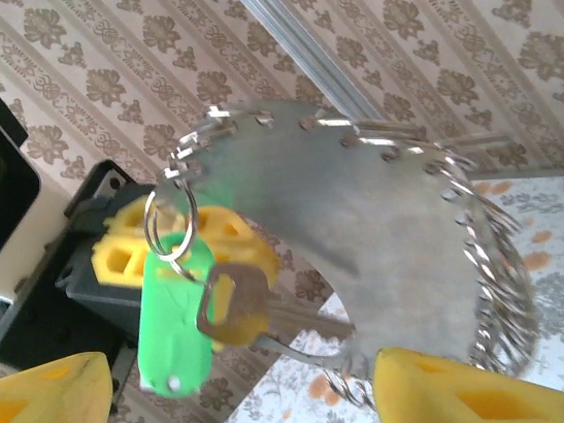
Question: quick one: gripper goes right, does it move away from the green tag at pixel (170, 324)? (yes/no)
Answer: yes

Question: Relative to the green tag at pixel (170, 324), where is the key at pixel (234, 314) along the camera's left/right, up/down and forward/back axes? I need it in inches.
Answer: right by 0.8 / up by 0.1 / forward by 0.1

